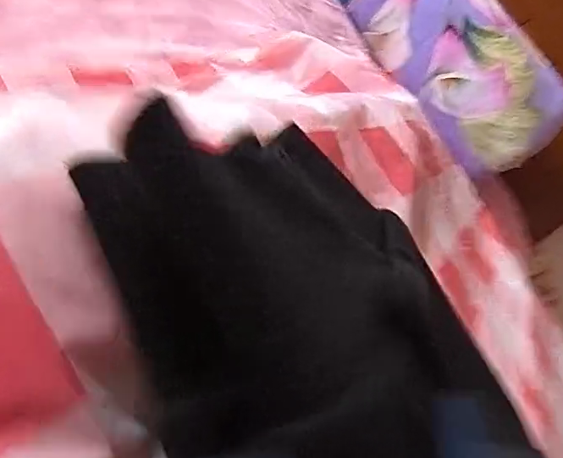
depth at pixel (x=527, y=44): 115.7 centimetres
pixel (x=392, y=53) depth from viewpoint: 110.7 centimetres
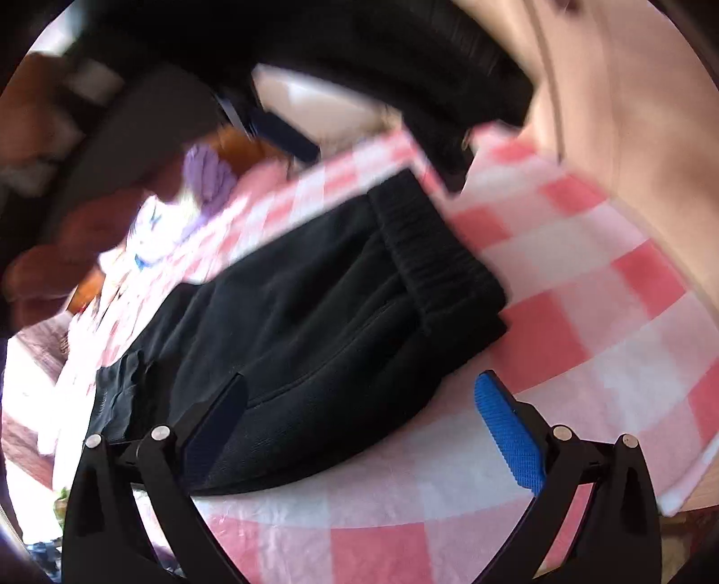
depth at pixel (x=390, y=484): 12.4 centimetres
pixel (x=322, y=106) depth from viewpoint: 142.5 centimetres
